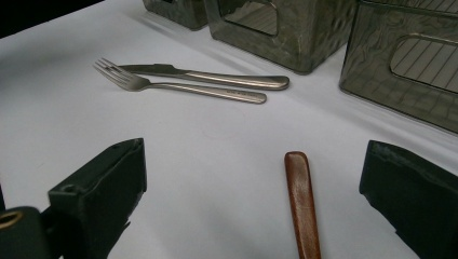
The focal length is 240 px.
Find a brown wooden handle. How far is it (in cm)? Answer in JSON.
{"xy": [296, 163], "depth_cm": 15.9}
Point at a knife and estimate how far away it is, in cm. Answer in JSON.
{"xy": [263, 82], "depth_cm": 22.5}
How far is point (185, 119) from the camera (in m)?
0.21
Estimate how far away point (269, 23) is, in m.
0.31
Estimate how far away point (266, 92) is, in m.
0.22
